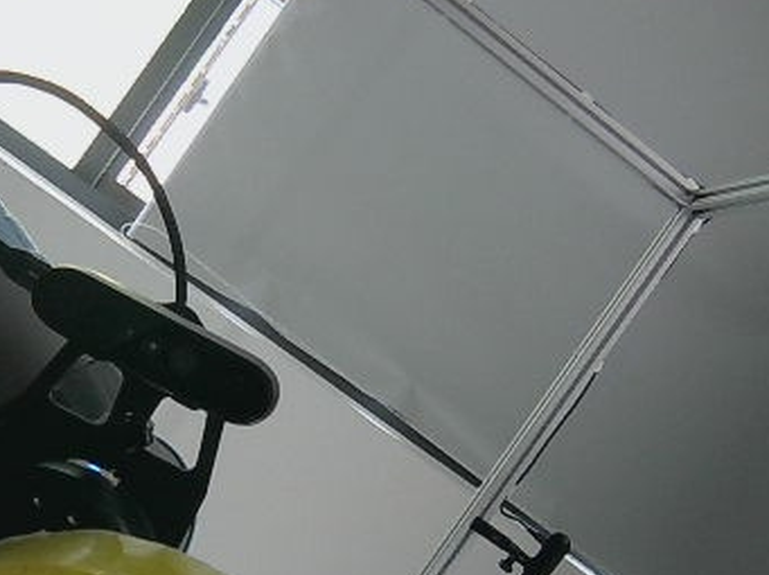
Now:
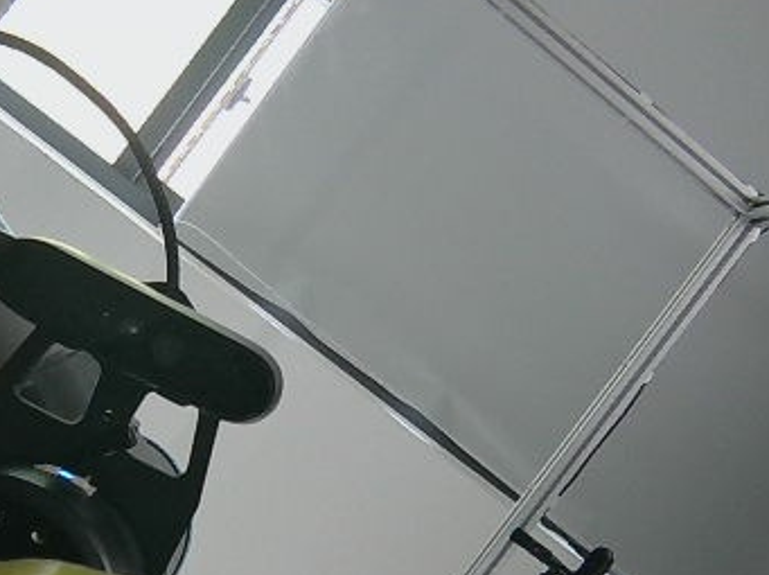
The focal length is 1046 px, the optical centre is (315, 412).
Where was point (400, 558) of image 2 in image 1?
[369, 550]
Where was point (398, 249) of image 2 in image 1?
[358, 245]
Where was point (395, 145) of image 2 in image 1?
[352, 143]
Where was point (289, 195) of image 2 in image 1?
[249, 195]
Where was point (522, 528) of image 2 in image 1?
[481, 517]
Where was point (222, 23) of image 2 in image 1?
[177, 26]
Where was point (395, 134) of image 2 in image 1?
[352, 132]
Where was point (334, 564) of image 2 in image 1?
[305, 559]
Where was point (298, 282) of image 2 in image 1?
[261, 282]
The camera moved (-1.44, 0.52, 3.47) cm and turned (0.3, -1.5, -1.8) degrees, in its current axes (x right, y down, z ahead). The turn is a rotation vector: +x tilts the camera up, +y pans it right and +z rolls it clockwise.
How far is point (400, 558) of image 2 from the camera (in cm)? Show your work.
Same point in image 1: (369, 550)
Lens distortion: small
Corrected for the turn = (369, 550) rotated by (-0.3, 1.5, 1.8) degrees = (392, 558)
Disparity in x = 392 − 400 = -8 px, too small to triangulate
Estimated depth ≈ 262.3 cm
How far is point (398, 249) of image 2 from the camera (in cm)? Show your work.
Same point in image 1: (358, 245)
Lens distortion: small
Corrected for the turn = (358, 245) rotated by (-0.3, 1.5, 1.8) degrees = (391, 252)
Disparity in x = 391 − 398 = -7 px, too small to triangulate
Estimated depth ≈ 259.7 cm
